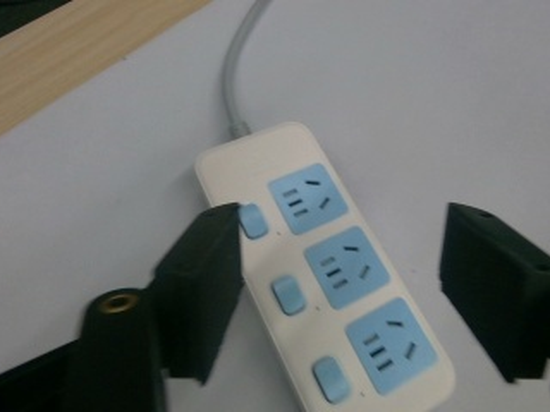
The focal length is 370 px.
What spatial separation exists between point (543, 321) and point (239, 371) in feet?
0.508

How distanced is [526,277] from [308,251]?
12.6 cm

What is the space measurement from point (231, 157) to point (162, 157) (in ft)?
0.181

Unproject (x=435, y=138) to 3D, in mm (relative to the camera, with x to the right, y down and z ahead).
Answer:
(115, -48, 256)

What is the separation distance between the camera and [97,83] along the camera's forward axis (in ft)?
0.852

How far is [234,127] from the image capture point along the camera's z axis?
0.227 meters

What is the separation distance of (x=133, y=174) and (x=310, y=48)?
15.9 cm

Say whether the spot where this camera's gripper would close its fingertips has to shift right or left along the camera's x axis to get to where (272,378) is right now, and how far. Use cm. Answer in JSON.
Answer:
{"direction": "left", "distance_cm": 2.1}

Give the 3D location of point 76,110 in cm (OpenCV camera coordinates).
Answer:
(-12.6, -6.1, 25.0)

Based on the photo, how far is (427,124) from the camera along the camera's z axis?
10.23 inches

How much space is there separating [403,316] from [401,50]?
0.214 meters

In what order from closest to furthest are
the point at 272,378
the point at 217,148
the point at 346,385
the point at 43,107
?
the point at 346,385 < the point at 272,378 < the point at 217,148 < the point at 43,107

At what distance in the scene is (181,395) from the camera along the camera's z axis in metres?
0.186

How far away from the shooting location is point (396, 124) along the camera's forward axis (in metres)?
0.259

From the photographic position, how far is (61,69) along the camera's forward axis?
0.281 meters

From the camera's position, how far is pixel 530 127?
26.4cm

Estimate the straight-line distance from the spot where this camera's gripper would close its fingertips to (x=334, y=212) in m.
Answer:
0.085

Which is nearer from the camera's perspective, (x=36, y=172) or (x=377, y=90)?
(x=36, y=172)

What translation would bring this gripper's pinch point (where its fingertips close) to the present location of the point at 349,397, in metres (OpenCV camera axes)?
(0.013, 0.078, 0.050)

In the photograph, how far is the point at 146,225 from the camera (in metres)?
0.221

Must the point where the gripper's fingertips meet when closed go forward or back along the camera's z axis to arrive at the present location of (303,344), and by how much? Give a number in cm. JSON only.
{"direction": "forward", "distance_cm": 5.9}

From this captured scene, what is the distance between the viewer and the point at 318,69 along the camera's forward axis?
10.85 inches

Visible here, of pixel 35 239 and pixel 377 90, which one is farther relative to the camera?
pixel 377 90

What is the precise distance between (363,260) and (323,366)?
0.054 meters

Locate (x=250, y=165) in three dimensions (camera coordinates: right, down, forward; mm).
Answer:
(-13, -22, 207)

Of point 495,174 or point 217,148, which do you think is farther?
point 495,174

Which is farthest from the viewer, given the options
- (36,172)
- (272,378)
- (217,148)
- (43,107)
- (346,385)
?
(43,107)
